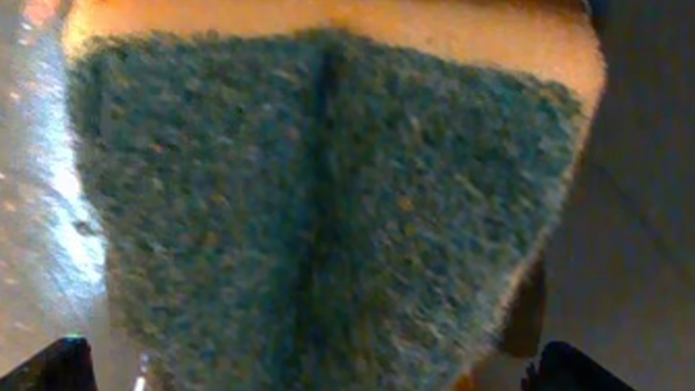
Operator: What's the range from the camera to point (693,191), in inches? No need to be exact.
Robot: 4 in
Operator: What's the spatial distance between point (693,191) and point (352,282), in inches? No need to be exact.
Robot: 2 in
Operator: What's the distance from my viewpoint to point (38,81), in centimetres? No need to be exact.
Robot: 9 cm
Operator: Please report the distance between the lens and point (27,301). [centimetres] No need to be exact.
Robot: 11 cm
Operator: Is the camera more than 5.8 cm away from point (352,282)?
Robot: yes
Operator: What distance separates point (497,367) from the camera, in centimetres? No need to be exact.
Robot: 11 cm
